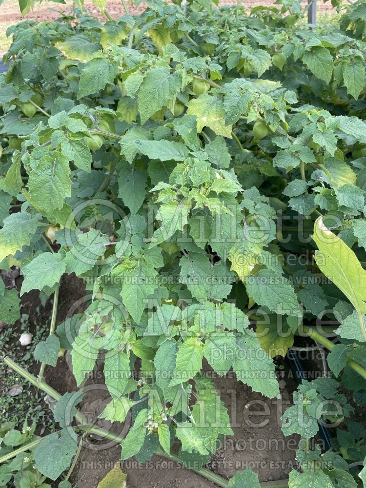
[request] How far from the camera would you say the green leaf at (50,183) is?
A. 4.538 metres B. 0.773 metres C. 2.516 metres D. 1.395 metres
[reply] B. 0.773 metres
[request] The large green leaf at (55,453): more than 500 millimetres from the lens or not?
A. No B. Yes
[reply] B. Yes
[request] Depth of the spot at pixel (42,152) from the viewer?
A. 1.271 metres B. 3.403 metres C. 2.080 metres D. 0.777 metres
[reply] D. 0.777 metres
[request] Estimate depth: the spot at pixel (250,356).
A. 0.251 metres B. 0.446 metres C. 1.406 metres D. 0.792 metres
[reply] D. 0.792 metres
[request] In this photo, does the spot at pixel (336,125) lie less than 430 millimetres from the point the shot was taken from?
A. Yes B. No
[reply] B. No
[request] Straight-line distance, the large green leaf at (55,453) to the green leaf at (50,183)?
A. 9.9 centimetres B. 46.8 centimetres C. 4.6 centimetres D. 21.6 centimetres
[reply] B. 46.8 centimetres
